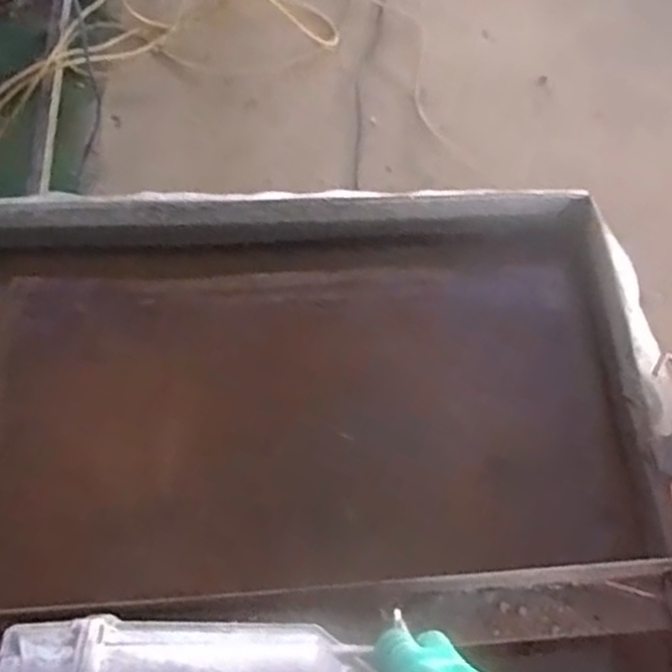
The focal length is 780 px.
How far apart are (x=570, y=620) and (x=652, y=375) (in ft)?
0.832

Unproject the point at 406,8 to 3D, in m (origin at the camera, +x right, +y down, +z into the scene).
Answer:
(0.204, -0.928, 2.249)

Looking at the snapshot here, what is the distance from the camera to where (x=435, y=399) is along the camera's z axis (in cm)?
92.7

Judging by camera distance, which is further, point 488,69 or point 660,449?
point 488,69

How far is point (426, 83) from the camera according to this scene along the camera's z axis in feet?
6.841

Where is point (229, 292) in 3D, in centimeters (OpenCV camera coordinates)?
(-12.4, -5.0, 93.2)

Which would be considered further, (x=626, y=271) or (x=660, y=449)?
(x=626, y=271)

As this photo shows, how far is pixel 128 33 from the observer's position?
2.129 m

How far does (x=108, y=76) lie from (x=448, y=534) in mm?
1640

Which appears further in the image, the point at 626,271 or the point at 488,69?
the point at 488,69

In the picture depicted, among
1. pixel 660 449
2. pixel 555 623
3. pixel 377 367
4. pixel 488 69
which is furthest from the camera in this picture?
pixel 488 69

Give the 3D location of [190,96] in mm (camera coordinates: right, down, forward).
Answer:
(-379, -627, 2092)

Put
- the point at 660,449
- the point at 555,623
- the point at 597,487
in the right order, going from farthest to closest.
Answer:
the point at 597,487
the point at 660,449
the point at 555,623

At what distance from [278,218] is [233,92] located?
131.7 cm

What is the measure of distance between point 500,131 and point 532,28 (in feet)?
1.454

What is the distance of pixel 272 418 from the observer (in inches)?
36.31

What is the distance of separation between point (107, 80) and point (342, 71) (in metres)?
0.612

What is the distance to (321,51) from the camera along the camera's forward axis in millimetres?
2181

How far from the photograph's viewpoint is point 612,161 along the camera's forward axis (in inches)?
80.55

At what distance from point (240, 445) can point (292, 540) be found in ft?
0.412

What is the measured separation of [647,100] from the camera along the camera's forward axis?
6.972 feet

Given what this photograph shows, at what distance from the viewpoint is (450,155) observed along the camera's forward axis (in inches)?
76.18

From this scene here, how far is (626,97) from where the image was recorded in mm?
2115
